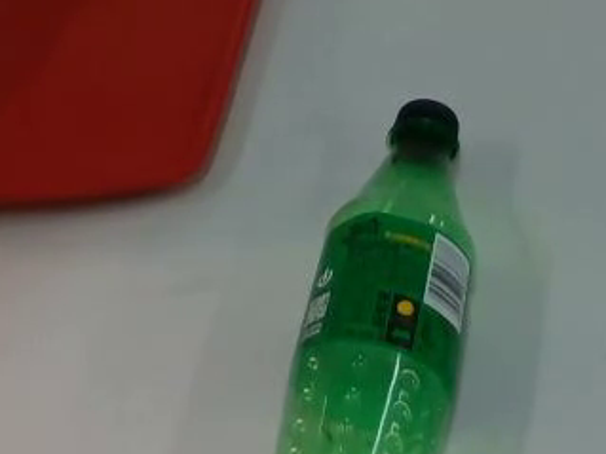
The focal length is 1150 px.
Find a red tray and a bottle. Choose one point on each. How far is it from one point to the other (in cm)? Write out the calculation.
Red tray: pixel (57, 78), depth ≈ 58.7 cm
Bottle: pixel (378, 346), depth ≈ 40.1 cm
Offset across the image ≈ 20.9 cm
Depth offset = 58.7 − 40.1 = 18.6 cm
Distance = √(offset across the image² + depth offset²) = √(20.9² + 18.6²) = 28.0 cm
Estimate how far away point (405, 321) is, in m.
0.41
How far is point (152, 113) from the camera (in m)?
0.57
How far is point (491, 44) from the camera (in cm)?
59.1
